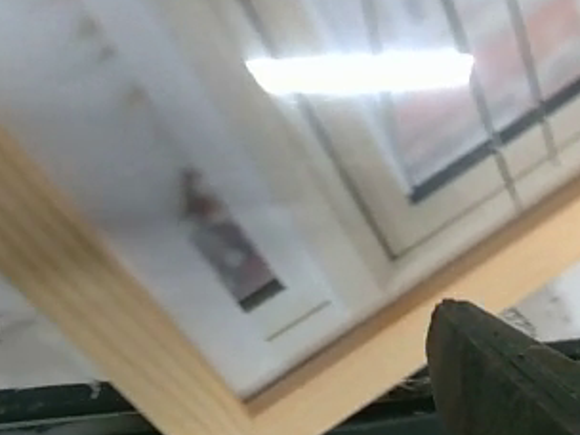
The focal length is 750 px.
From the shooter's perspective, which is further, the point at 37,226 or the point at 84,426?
the point at 84,426

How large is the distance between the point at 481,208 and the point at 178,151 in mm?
93

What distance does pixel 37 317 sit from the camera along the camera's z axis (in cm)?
18.7

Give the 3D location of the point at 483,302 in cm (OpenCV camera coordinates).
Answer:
(5.7, 2.5, 22.4)

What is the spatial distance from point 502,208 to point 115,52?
0.399 feet

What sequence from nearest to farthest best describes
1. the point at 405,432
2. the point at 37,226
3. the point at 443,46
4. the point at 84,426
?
the point at 37,226 → the point at 443,46 → the point at 84,426 → the point at 405,432

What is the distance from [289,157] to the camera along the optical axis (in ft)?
0.62

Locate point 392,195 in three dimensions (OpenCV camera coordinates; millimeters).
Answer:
(27, -6, 206)

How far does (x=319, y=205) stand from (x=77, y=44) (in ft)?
0.25

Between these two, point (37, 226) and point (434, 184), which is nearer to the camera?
point (37, 226)

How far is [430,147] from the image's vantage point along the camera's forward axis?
0.668 ft

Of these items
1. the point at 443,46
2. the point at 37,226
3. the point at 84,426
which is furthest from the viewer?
the point at 84,426

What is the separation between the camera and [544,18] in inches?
7.75

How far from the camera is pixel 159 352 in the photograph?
0.19m

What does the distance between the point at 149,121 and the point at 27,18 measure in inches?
1.39

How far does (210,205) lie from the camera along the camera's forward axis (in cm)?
18.8

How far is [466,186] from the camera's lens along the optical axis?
0.21 meters

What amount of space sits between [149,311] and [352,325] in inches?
2.54

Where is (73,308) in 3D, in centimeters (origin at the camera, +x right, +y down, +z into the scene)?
(-5.2, 2.2, 17.7)

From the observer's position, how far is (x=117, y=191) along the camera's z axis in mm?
176

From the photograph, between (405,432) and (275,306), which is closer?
(275,306)

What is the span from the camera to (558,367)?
107 mm

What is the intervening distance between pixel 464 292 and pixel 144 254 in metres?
0.09
